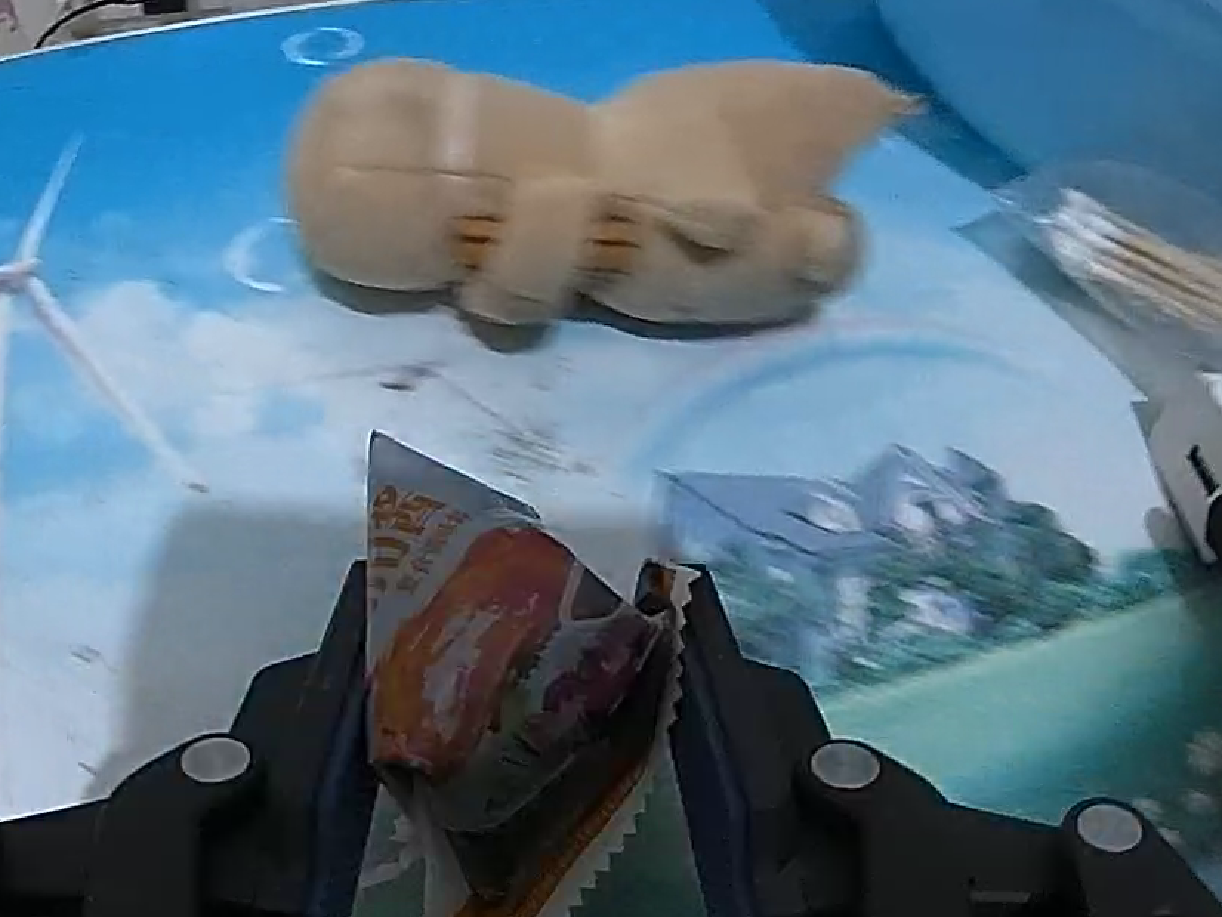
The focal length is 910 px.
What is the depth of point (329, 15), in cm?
25.0
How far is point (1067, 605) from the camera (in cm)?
14.7
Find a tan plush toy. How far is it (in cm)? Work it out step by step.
Pixel: (676, 201)
Edges: (287, 191), (827, 193)
Span in pixels = sqrt((827 - 287)^2 + (193 - 191)^2) = 540 px
True span ≈ 9.8 cm
Distance from the camera = focal length * true span / span in pixels = 910 * 9.8 / 540 = 16.5 cm
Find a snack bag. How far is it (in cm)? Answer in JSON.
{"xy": [520, 689], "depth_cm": 9.2}
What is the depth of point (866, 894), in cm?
5.8
